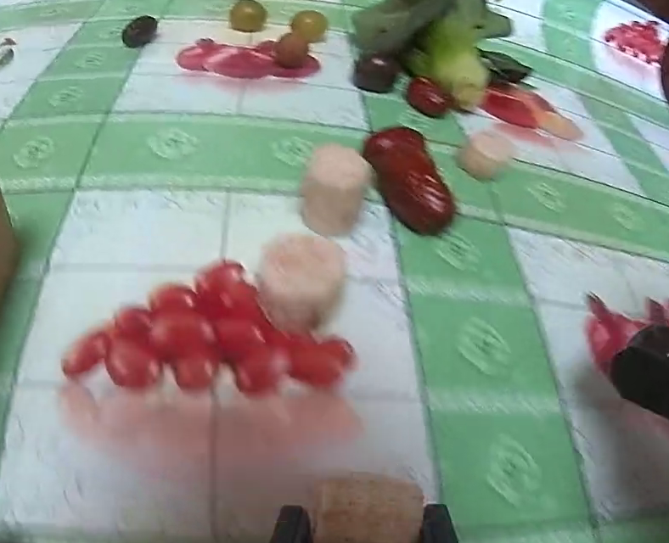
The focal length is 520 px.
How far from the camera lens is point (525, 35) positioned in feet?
1.425

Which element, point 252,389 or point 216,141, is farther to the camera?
point 216,141

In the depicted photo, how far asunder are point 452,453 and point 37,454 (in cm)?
12.8

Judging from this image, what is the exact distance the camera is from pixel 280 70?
0.983 ft

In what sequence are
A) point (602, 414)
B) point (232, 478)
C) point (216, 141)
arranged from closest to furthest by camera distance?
1. point (232, 478)
2. point (602, 414)
3. point (216, 141)

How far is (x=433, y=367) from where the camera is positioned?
17.5cm

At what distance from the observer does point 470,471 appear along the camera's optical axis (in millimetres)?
151

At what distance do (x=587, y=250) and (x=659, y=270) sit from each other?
53 mm

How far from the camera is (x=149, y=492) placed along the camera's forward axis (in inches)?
5.06

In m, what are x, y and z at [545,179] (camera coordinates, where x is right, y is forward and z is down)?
(0.118, 0.278, -0.057)

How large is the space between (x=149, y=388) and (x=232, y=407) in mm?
27

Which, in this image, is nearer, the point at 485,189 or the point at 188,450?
the point at 188,450

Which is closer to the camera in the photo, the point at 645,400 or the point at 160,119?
the point at 645,400

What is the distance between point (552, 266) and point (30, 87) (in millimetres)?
296

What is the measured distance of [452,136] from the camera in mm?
285

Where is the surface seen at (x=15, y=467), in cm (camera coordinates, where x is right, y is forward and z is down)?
(-9.4, 12.4, 5.2)

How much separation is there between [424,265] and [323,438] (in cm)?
8.7

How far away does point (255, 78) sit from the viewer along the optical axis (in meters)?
0.288

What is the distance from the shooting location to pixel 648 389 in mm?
138

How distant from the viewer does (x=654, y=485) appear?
16.0 centimetres

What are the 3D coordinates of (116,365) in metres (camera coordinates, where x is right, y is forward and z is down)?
(-0.069, 0.153, 0.027)

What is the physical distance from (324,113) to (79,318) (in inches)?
6.62

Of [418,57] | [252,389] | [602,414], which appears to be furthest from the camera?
[418,57]
